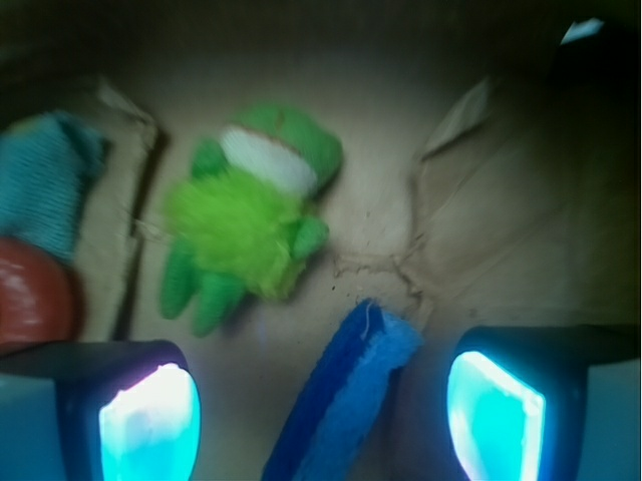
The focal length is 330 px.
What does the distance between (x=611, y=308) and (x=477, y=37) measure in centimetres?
10.8

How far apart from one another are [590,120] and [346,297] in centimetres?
11.4

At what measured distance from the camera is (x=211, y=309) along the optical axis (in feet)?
0.35

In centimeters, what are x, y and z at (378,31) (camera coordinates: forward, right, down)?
(11.5, 2.6, -7.7)

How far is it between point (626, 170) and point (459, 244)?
6.9cm

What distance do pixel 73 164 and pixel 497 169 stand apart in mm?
164

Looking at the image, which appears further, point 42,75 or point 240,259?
point 42,75

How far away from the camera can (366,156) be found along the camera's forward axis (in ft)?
0.41

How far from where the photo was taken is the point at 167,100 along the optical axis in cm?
13.3

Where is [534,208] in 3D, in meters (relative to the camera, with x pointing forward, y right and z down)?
(0.118, 0.084, -0.013)

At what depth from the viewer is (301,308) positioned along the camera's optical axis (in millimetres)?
124

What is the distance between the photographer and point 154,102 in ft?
0.44

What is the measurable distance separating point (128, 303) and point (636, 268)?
7.59 inches

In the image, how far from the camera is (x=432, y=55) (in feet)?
0.39

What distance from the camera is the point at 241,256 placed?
3.91 inches

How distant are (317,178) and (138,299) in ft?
0.28

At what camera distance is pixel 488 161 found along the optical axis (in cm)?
12.0

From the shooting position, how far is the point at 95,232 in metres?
0.13

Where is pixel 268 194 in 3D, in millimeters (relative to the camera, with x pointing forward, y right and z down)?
(100, -11, -15)

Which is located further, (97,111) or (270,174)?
(97,111)
